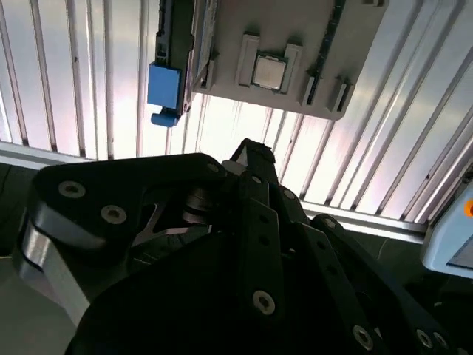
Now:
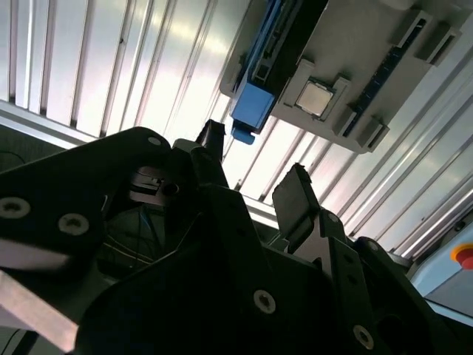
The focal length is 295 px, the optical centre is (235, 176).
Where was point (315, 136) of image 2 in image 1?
[283, 111]
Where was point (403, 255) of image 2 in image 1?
[416, 220]
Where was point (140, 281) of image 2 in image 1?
on the gripper
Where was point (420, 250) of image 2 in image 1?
[435, 211]
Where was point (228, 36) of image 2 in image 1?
hidden
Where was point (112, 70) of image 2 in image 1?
[74, 90]
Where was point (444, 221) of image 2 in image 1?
[452, 175]
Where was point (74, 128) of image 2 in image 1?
[55, 152]
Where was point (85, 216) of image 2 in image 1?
on the gripper
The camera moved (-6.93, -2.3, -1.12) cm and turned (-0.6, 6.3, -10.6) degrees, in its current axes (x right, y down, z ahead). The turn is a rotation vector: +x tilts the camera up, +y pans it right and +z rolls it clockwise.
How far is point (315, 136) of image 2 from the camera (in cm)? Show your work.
Match in image 1: (283, 111)
Lens distortion: small
Corrected for the turn = (283, 111) rotated by (0.6, -6.3, 10.6) degrees = (262, 116)
Shift in x = 262 - 315 = -53 px
Pixels from centre = 262 - 235 = 27 px
Depth = (focal length · move right - pixels from centre · move ahead) / shift = (295 · (-6.93) - 27 · (-1.12)) / (-53) = (-2044.35 - (-30.24)) / (-53) = -2014.11 / (-53) = 38.0 cm
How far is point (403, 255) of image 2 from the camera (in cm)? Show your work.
Match in image 1: (416, 220)
Lens distortion: small
Corrected for the turn = (416, 220) rotated by (0.6, -6.3, 10.6) degrees = (364, 242)
Shift in x = 364 - 403 = -39 px
Pixels from centre = 364 - 235 = 129 px
Depth = (focal length · move right - pixels from centre · move ahead) / shift = (295 · (-6.93) - 129 · (-1.12)) / (-39) = (-2044.35 - (-144.48)) / (-39) = -1899.87 / (-39) = 48.7 cm
